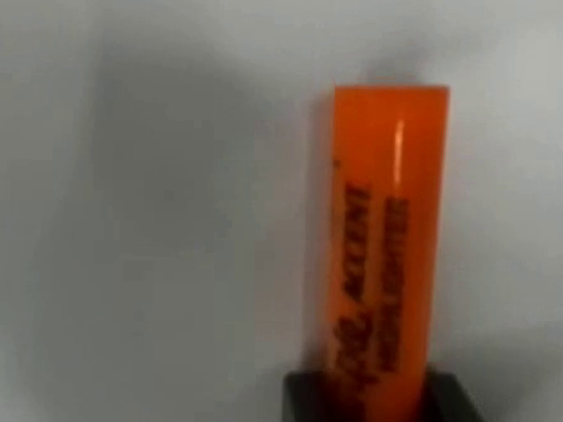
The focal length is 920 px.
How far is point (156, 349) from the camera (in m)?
0.170
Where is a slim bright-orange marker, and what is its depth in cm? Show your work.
Position in the image: (387, 115)
Endpoints: (328, 312), (430, 315)
Apparent span = sqrt((430 - 328)**2 + (315 - 312)**2) = 102 px
Real span ~ 1.6 cm
Distance from the camera = focal length * real span / apparent span = 920 * 1.6 / 102 = 14.4 cm
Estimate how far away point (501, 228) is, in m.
0.164
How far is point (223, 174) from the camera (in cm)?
16.1
